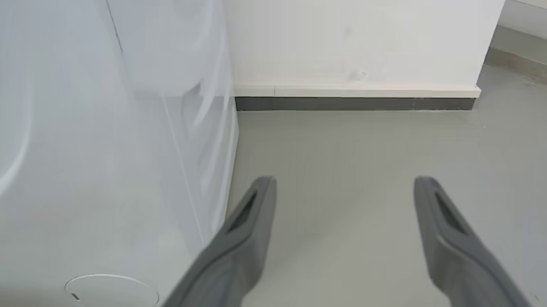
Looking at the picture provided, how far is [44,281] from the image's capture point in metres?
0.483

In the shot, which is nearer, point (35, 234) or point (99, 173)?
point (99, 173)

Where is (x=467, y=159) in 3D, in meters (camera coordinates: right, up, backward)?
(0.482, -0.014, -0.811)

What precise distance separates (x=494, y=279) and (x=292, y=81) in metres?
0.925

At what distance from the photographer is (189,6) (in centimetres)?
48.7

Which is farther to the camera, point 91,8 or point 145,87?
point 145,87

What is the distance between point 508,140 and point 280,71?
645 millimetres

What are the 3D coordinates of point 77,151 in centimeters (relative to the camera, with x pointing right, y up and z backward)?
(-17.0, 0.2, -34.5)

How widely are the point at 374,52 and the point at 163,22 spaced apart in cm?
65.0

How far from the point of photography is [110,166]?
35.7cm

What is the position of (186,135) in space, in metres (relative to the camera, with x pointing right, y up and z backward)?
(-0.103, 0.022, -0.454)

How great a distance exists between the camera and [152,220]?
0.407 m

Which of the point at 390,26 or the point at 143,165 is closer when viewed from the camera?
the point at 143,165

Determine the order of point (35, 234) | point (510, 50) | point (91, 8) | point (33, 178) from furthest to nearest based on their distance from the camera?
1. point (510, 50)
2. point (35, 234)
3. point (33, 178)
4. point (91, 8)

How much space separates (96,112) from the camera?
0.318 metres

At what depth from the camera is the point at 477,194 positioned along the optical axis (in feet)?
2.358

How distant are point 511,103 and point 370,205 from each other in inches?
26.81

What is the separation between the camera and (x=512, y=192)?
0.714 meters

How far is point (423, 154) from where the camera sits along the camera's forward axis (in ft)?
2.751

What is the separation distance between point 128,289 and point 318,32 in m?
0.687

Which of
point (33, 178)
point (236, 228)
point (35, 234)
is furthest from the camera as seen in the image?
point (35, 234)

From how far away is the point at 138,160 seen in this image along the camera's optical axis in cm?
35.2

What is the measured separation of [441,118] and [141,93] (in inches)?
34.49
